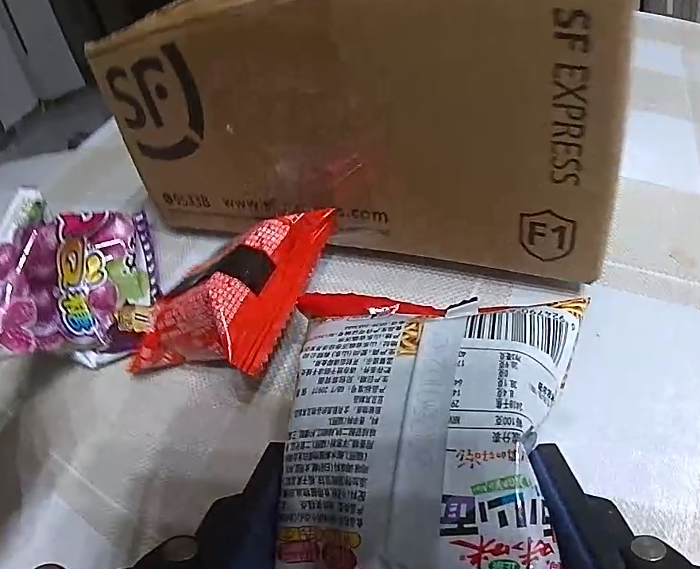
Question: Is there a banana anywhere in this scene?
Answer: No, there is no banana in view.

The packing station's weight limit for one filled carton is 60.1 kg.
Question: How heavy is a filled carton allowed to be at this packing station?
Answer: A filled carton may weigh up to 60.1 kg.

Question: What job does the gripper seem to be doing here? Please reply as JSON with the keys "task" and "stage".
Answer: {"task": "handling packaged snacks on a table beside a cardboard box", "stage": "a snack bag is between the gripper's fingers"}

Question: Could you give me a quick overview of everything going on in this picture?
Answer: Several colourful snack packages are on a table with a pale checked cloth, and a mostly white one is between dark gripper fingers. A brown cardboard shipping box with dark printing stands behind them.

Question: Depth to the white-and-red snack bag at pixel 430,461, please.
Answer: Around 8.6 cm.

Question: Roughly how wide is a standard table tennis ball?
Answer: About 40 mm across

